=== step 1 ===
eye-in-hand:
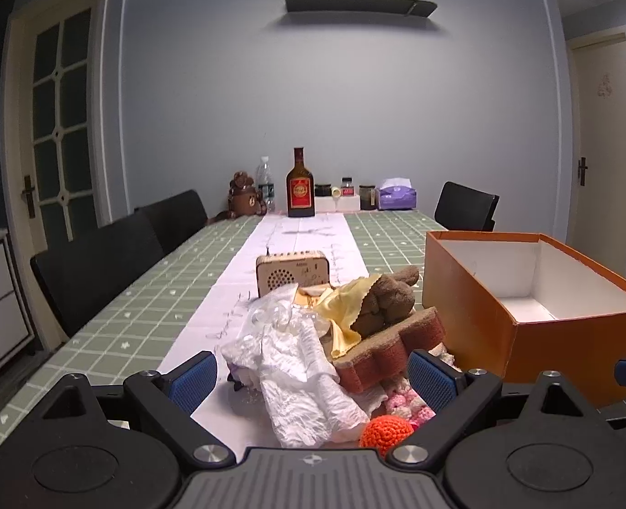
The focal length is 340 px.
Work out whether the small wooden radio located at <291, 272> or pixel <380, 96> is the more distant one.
Pixel <380, 96>
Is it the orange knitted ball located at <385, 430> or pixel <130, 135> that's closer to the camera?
The orange knitted ball located at <385, 430>
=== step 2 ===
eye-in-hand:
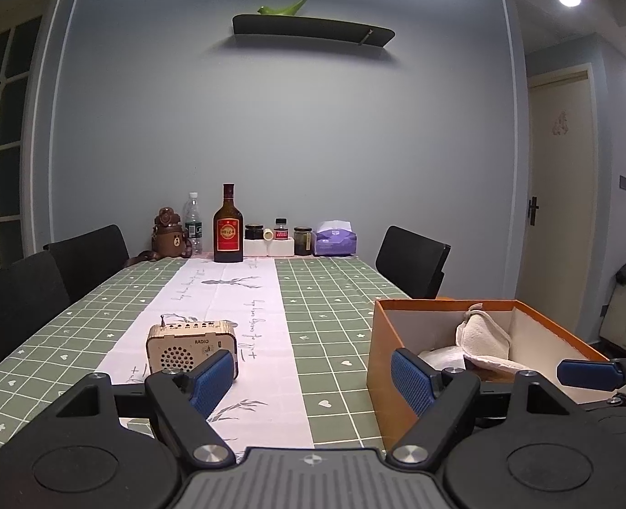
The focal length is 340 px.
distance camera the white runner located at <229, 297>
~0.734 m
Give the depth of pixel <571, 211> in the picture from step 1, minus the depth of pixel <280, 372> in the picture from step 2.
1.915 m
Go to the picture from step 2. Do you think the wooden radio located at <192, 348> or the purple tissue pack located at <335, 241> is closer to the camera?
The wooden radio
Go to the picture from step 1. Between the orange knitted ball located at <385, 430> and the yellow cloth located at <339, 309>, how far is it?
~0.162 m
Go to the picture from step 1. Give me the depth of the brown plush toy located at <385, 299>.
~0.340 m
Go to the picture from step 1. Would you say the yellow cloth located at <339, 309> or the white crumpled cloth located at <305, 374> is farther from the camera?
The yellow cloth
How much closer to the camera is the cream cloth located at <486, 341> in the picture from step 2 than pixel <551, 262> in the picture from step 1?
0.063 m
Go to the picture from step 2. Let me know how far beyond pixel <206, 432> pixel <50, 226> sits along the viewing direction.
~1.029 m
